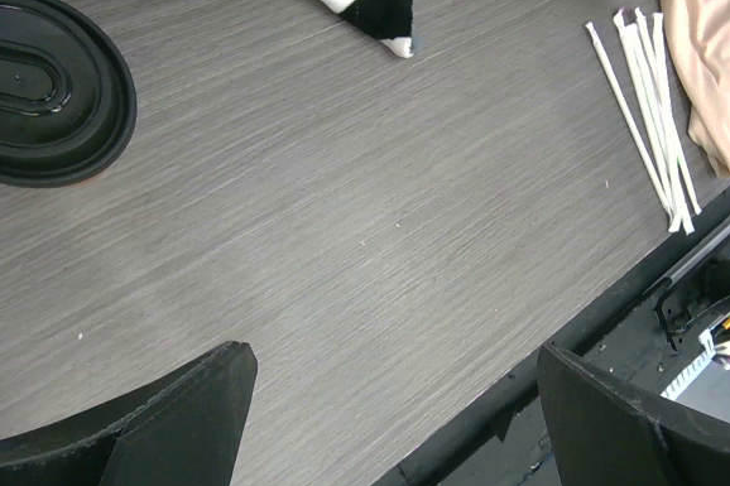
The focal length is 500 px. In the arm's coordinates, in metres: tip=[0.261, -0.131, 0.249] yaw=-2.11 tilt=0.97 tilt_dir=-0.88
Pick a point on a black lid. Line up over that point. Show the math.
Black lid: pixel (68, 109)
Where the gripper would land: (256, 320)
Error right in the image ~ -0.102 m
Error up in the image ~ 0.102 m
Image right, in the arm's axes = (cos(yaw), sin(yaw)) = (cos(-2.11), sin(-2.11)) = (-0.513, -0.858)
Image up, in the arm's axes = (-sin(yaw), cos(yaw)) = (0.858, -0.513)
Move = error right * image right + error up * image up = -0.102 * (-0.513, -0.858) + 0.102 * (0.858, -0.513) = (0.140, 0.035) m
New position = tip + move = (0.261, -0.131) + (0.140, 0.035) = (0.401, -0.096) m
Length of the move = sqrt(0.140**2 + 0.035**2) = 0.144 m
Lined up before the move (within 0.02 m)? 0.144 >= 0.02, so no
